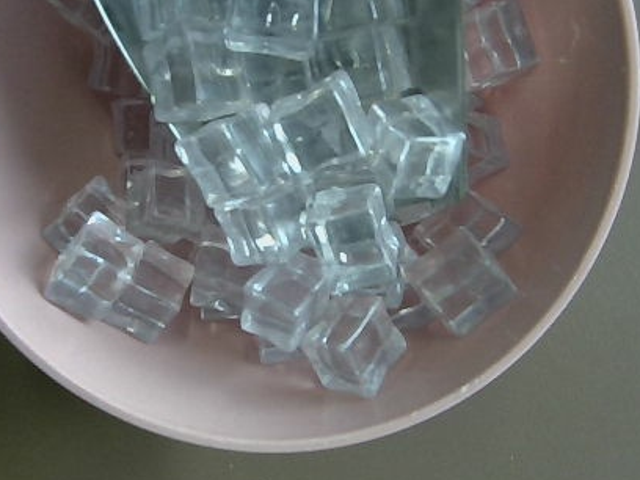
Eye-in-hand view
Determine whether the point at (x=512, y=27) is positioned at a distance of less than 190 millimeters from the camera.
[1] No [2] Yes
[1]
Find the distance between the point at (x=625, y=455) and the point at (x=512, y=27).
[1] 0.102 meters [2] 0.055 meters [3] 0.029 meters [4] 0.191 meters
[4]
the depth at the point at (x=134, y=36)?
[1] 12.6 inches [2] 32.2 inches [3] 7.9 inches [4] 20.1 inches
[3]
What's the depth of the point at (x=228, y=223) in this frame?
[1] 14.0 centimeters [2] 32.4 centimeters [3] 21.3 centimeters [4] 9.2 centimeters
[3]
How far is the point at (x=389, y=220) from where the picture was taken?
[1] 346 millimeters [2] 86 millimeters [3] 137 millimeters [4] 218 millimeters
[4]
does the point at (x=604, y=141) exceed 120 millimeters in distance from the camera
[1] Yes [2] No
[1]
